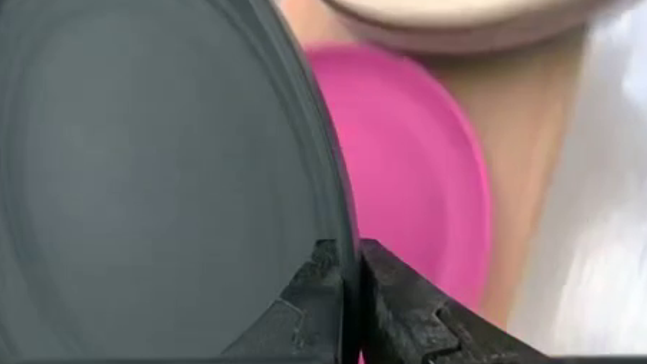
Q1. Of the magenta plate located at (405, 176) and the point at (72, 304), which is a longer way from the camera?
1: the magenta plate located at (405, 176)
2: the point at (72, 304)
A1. 1

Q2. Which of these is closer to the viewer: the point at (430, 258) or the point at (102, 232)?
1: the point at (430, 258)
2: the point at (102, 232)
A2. 2

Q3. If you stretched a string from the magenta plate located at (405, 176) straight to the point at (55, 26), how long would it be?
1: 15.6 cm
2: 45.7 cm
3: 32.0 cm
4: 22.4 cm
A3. 1

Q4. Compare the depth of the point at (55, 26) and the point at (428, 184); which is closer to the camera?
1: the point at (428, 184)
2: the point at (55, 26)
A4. 2

